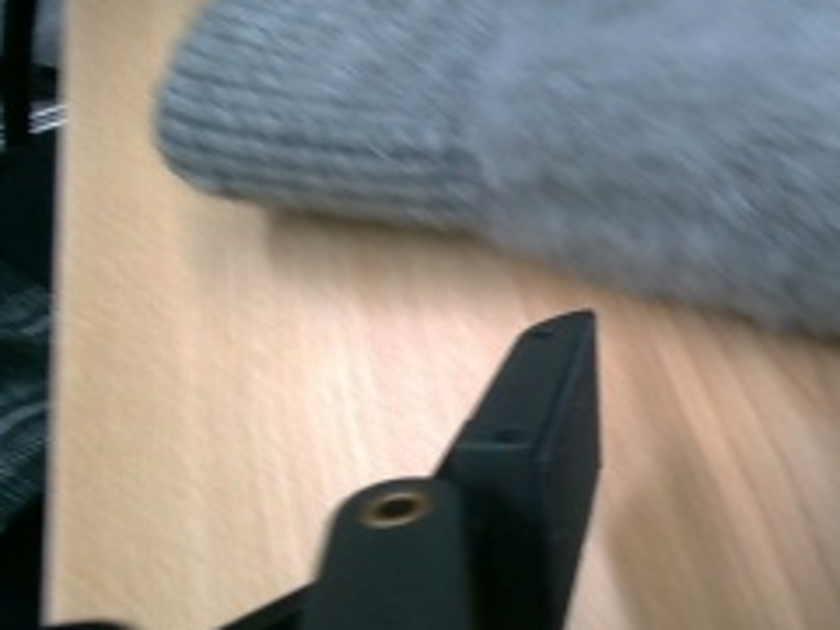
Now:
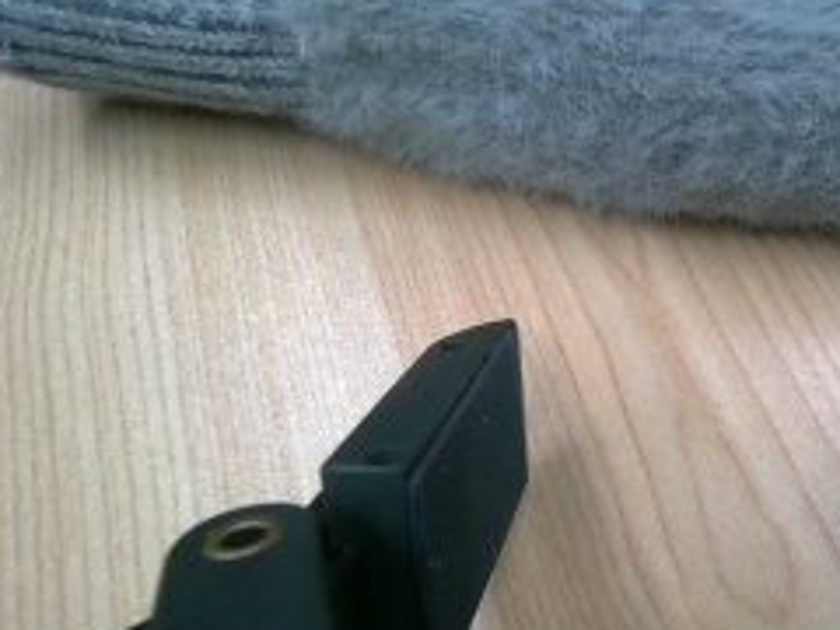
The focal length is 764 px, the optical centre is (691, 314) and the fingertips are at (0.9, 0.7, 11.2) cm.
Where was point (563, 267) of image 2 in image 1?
[737, 378]
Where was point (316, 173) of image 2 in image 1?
[487, 281]
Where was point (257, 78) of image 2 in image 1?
[442, 203]
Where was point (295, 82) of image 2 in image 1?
[481, 207]
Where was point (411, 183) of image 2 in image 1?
[579, 294]
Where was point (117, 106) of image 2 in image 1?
[297, 216]
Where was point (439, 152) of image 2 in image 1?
[619, 272]
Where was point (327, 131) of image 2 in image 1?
[506, 249]
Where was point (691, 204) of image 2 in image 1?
out of view
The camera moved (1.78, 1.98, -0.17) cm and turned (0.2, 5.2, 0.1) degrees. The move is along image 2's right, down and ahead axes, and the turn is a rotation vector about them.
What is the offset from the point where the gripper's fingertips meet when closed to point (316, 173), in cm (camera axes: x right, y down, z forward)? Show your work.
Match in image 1: (487, 281)
Lens distortion: small
Corrected for the turn = (487, 281) rotated by (-0.2, -5.2, -0.1) degrees = (411, 283)
Parallax in y = 283 - 173 = 110 px
Pixels from centre = 283 - 314 = -31 px
Depth = (focal length * move down - pixels from centre * move ahead) / parallax = (764 * 1.98 - (-31) * (-0.17)) / 110 = (1512.72 - 5.27) / 110 = 1507.45 / 110 = 13.7 cm
Right of the camera = (x - centre x) * depth / focal length = (316 - 691) * 13.7 / 764 = -6.7 cm
Down from the camera = (y - centre y) * depth / focal length = (173 - 314) * 13.7 / 764 = -2.5 cm
From the fingertips = (right, down, depth) - fingertips = (-6.7, -2.5, 13.7) - (0.9, 0.7, 11.2) = (-7.6, -3.2, 2.5) cm
Between the fingers? no
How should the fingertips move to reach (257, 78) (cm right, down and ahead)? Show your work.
Match in image 1: (442, 203)
Lens distortion: small
Corrected for the turn = (442, 203) rotated by (-0.2, -5.2, -0.1) degrees = (363, 202)
Parallax in y = 202 - 78 = 124 px
Pixels from centre = 202 - 314 = -112 px
Depth = (focal length * move down - pixels from centre * move ahead) / parallax = (764 * 1.98 - (-112) * (-0.17)) / 124 = (1512.72 - 19.04) / 124 = 1493.68 / 124 = 12.0 cm
Right of the camera = (x - centre x) * depth / focal length = (257 - 691) * 12.0 / 764 = -6.8 cm
Down from the camera = (y - centre y) * depth / focal length = (78 - 314) * 12.0 / 764 = -3.7 cm
From the fingertips = (right, down, depth) - fingertips = (-6.8, -3.7, 12.0) - (0.9, 0.7, 11.2) = (-7.7, -4.4, 0.8) cm
Between the fingers? no
